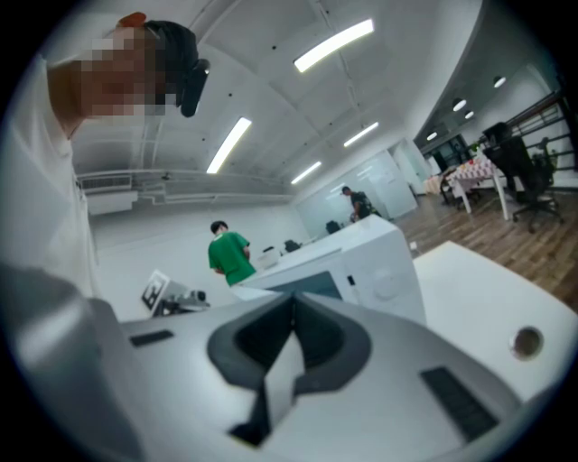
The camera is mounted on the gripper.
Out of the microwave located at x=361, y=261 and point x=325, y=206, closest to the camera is the microwave located at x=361, y=261.
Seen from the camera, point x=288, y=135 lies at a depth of 3.66 meters.
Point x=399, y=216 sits 4.03 meters from the camera.
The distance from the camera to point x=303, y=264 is 0.28 meters.
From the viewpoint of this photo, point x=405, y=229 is 2.82 meters away.
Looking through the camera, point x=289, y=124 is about 3.21 meters away.
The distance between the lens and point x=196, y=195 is 2.56 meters.
